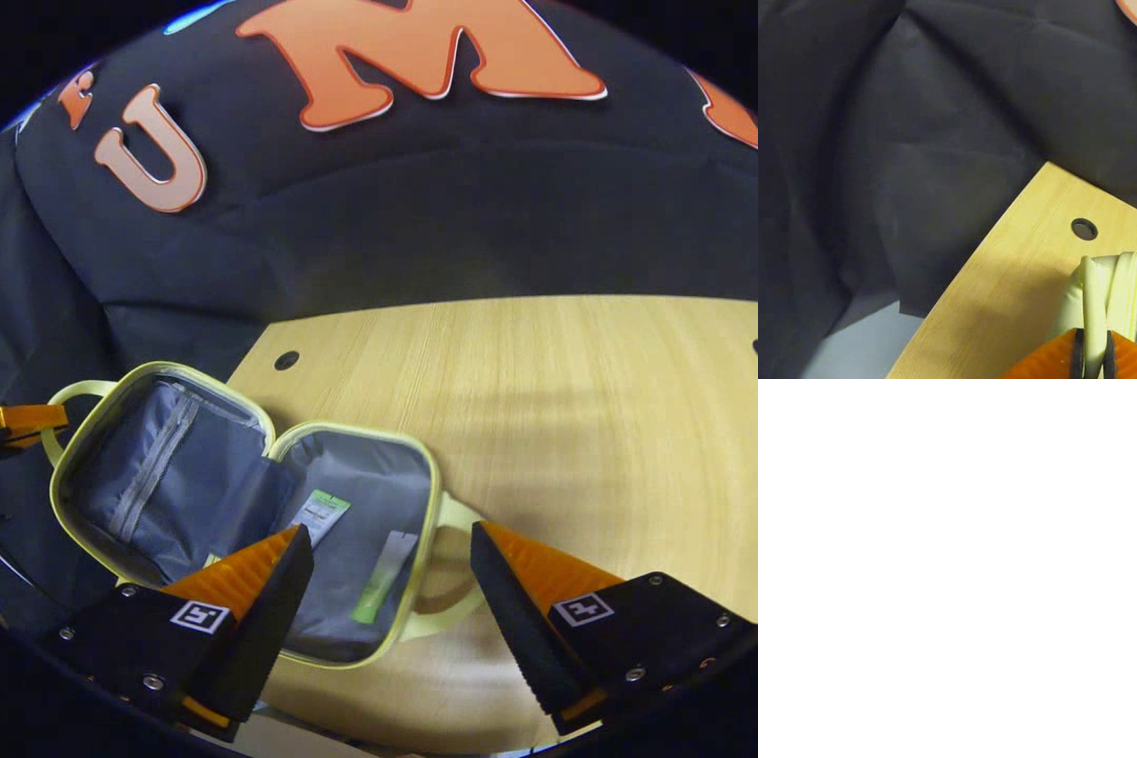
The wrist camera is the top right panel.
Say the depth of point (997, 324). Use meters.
Seen from the camera, point (997, 324) lies at a depth of 0.387 m.

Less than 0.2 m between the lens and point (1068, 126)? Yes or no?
no

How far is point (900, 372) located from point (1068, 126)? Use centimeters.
As the crow flies, point (900, 372) to point (1068, 126) is 57.3 cm.

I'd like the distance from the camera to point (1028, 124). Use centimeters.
The camera is separated from point (1028, 124) by 61.2 cm.

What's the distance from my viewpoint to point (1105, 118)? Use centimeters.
The z-distance from the camera to point (1105, 118) is 47.6 cm.

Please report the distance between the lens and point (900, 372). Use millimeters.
From the viewpoint of this photo, point (900, 372) is 322 mm away.

